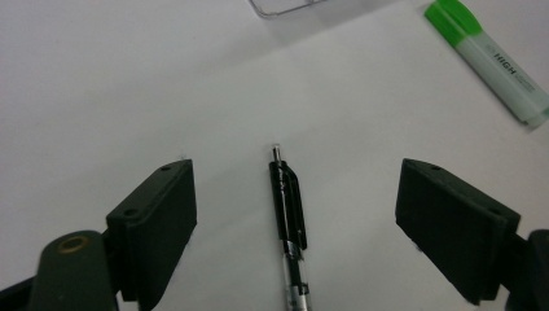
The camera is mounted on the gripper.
[request] Find the depth of the black pen seen at column 289, row 220.
a) 15.1 centimeters
b) 30.6 centimeters
c) 62.2 centimeters
[reply] a) 15.1 centimeters
[request] quick q: the spot at column 153, row 233 under 4.9 centimeters from the cam?
a) No
b) Yes
[reply] a) No
[request] Is the spot at column 390, row 244 located more distant from the camera compared to the spot at column 408, row 29?
a) Yes
b) No
[reply] b) No
[request] The spot at column 201, row 158 vs the spot at column 210, row 21: is the first one farther from the camera?
a) No
b) Yes
[reply] a) No
[request] Estimate the real-world distance between the spot at column 79, row 53 and the spot at column 390, row 244.
a) 22.0 centimeters
b) 35.5 centimeters
[reply] a) 22.0 centimeters
[request] From where this photo was taken, how far away is the spot at column 79, row 53?
a) 17.3 centimeters
b) 5.6 centimeters
c) 9.9 centimeters
[reply] a) 17.3 centimeters
